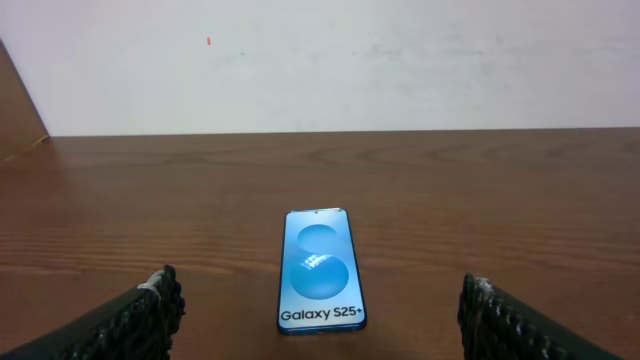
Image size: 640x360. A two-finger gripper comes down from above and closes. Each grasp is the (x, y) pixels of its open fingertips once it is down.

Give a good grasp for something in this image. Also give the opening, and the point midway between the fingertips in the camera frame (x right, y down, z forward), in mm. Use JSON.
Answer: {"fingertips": [[274, 264], [363, 259]], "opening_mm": 90, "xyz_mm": [-4, 83, 330]}

